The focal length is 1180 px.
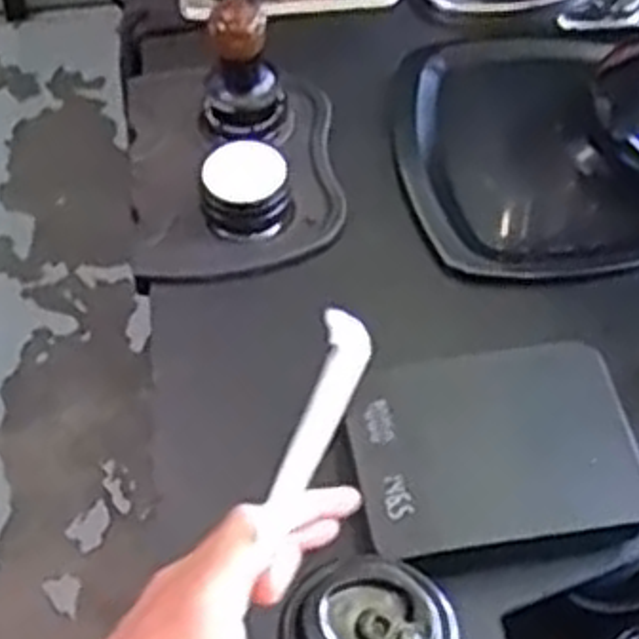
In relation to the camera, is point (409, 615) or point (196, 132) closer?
point (409, 615)

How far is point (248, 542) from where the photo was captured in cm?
48.4

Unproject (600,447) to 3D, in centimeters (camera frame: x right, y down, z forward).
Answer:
(16.1, 7.5, 69.0)

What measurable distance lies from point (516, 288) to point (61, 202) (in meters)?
1.486

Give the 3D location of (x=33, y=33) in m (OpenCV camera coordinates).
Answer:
(-0.600, -0.597, 2.491)

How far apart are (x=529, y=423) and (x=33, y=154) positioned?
1.759m

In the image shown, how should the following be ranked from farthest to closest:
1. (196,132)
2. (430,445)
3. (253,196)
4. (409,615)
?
(196,132), (253,196), (430,445), (409,615)

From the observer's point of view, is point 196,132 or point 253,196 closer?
point 253,196

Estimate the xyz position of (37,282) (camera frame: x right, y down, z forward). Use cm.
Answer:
(-50.0, -6.6, 206.6)

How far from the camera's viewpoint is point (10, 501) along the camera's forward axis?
5.841ft

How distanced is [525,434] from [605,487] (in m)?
0.057

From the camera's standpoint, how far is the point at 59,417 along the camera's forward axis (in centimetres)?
189.2

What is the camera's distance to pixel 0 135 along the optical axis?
2350 mm

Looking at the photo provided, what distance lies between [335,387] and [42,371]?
5.133 feet

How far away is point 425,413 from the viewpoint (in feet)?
2.400

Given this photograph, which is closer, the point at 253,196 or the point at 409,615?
the point at 409,615

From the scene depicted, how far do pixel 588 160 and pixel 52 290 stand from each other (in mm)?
1344

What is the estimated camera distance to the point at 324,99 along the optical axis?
91.1 centimetres

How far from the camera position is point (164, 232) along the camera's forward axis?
32.69 inches

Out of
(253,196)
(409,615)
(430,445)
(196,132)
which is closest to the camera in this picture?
(409,615)

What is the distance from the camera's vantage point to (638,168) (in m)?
0.879

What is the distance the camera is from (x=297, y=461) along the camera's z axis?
18.80 inches

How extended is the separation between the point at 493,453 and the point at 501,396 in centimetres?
3.7
